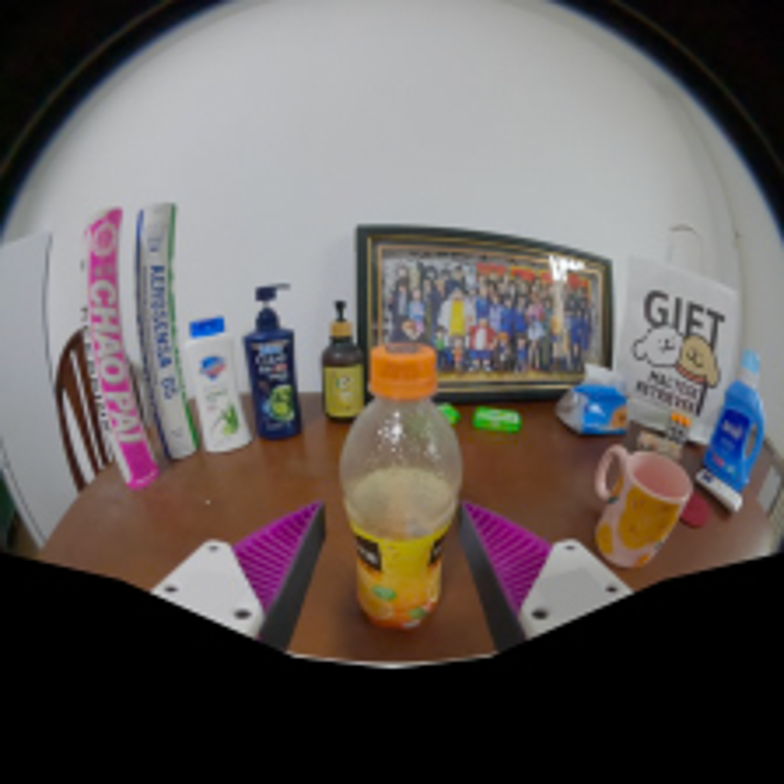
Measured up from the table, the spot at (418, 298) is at 20.8 cm.
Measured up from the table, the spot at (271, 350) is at 14.9 cm.
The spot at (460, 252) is 30.6 cm above the table.
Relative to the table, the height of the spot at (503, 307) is 19.7 cm.
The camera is 24.5 cm above the table.
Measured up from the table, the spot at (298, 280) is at 24.9 cm.
